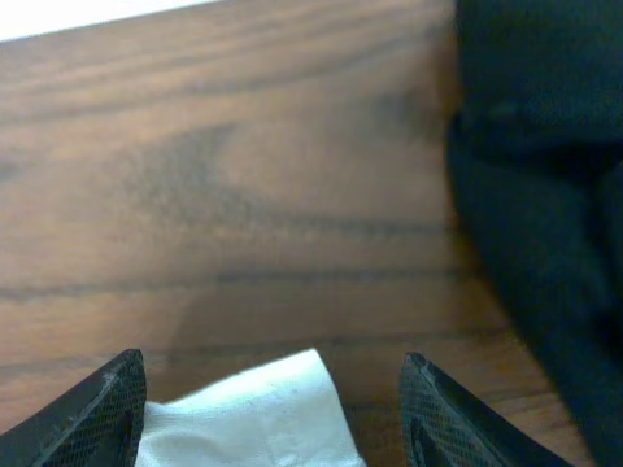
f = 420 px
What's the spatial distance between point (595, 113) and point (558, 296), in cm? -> approx 4.4 centimeters
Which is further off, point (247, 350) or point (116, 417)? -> Point (247, 350) is further away.
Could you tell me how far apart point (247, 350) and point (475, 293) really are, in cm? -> I'd say 6.4 centimeters.
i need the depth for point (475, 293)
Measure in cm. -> Roughly 12.0 centimeters.
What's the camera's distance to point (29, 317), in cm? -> Close to 11.6 centimeters.
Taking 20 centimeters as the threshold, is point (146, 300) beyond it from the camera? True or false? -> false
